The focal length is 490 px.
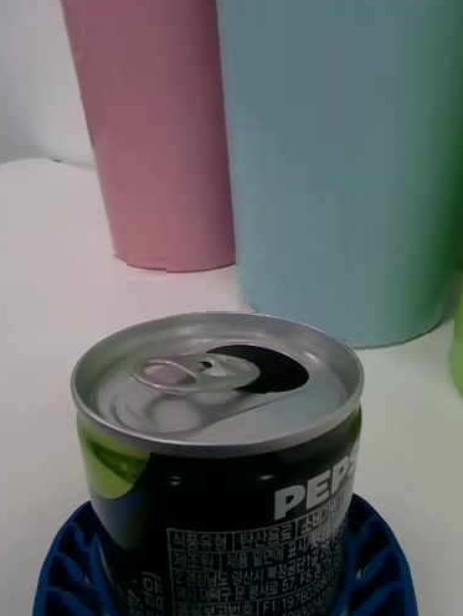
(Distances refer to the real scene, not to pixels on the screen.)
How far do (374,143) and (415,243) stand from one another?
6.2 centimetres

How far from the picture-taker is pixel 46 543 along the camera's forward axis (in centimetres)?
19.3

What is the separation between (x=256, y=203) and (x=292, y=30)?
8.9 centimetres

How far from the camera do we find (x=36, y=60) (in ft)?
2.35

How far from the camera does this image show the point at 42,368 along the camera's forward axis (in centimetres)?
30.1

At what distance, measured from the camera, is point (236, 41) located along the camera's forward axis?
0.25 m

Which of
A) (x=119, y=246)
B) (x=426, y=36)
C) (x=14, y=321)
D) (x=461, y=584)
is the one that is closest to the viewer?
(x=461, y=584)

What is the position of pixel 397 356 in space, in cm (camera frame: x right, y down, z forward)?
(9.9, 2.9, 29.1)

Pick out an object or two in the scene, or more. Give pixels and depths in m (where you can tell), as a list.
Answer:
- light blue bin (350,123): 0.233 m
- small dark aluminum can (224,482)
- pink bin (152,98): 0.335 m

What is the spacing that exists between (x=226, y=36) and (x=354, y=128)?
3.34 inches

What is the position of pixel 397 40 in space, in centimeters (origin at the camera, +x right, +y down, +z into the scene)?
(7.1, -11.4, 21.4)

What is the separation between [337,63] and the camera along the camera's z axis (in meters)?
0.22

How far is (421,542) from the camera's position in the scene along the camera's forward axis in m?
0.19

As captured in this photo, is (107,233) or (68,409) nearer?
(68,409)

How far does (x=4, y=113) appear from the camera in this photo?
2.824 ft

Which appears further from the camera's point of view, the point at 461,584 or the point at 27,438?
the point at 27,438

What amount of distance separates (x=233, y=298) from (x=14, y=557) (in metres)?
0.22

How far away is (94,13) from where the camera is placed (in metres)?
0.32
